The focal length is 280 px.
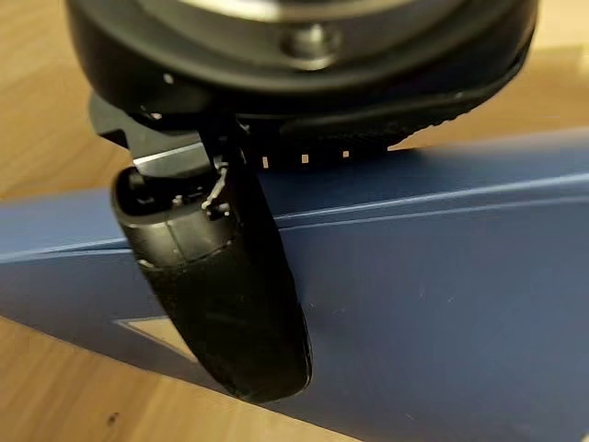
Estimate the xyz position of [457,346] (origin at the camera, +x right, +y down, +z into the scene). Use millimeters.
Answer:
(62, 43, 103)

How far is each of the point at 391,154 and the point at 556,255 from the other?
4.9 cm

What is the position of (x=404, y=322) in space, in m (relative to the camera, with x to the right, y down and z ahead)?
(0.040, 0.033, 0.099)

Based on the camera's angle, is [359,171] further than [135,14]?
Yes

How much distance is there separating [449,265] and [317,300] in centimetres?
4.2

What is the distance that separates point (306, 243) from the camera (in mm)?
79

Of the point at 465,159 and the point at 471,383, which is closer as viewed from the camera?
the point at 465,159

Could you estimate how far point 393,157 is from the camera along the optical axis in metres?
0.08

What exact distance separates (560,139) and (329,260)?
0.07m

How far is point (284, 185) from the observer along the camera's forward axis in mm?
85

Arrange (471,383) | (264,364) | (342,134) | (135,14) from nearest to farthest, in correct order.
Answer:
(135,14) < (342,134) < (264,364) < (471,383)

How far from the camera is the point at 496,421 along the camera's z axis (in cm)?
14.5

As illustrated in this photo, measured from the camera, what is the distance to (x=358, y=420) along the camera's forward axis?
0.532 feet

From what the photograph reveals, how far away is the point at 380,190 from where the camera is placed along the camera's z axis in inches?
2.91

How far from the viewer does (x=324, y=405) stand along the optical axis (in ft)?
0.50

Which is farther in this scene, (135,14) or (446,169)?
(446,169)

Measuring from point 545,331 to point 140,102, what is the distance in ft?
0.44

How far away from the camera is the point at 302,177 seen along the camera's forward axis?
0.282 feet

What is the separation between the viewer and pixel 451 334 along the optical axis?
0.10 m

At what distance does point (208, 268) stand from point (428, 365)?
0.10 metres

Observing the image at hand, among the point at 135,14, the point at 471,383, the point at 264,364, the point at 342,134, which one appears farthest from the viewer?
the point at 471,383

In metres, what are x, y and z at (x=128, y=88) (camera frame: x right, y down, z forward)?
(-0.030, -0.026, 0.051)

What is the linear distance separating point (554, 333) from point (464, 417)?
0.08 meters
